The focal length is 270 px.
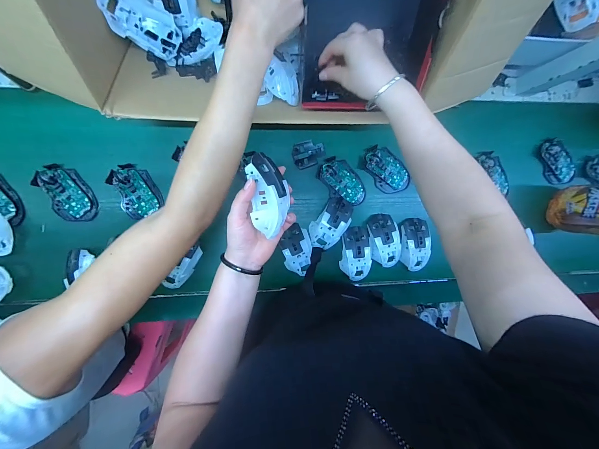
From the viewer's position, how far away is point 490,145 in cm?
70.1

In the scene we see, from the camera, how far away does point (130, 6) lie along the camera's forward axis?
0.42 metres

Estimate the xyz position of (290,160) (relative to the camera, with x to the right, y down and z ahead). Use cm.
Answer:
(-1.9, -13.5, 56.9)

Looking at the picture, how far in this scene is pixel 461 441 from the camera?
169 mm

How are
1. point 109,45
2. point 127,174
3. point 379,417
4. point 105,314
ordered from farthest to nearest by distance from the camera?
point 127,174 → point 109,45 → point 105,314 → point 379,417

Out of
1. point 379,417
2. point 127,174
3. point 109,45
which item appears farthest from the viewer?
point 127,174

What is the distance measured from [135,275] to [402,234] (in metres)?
0.50

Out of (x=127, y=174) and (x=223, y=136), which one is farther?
(x=127, y=174)

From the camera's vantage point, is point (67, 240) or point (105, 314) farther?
point (67, 240)

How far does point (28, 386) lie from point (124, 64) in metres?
0.48

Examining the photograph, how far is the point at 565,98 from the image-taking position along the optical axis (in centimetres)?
62.8

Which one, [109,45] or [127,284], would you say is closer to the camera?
[127,284]

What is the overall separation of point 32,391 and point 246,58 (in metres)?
0.45

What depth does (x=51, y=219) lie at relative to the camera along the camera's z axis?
52.3 centimetres

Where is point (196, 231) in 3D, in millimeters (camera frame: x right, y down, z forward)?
(-137, 10, 359)

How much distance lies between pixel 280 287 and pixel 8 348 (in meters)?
0.41

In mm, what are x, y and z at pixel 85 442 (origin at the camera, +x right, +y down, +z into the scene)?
(-1022, 1043, 1291)

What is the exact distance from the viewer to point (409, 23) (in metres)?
0.43

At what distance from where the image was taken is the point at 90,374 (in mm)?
443

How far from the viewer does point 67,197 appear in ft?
1.67

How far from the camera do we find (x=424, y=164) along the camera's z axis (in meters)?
0.35

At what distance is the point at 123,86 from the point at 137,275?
318 mm

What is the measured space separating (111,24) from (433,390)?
611mm
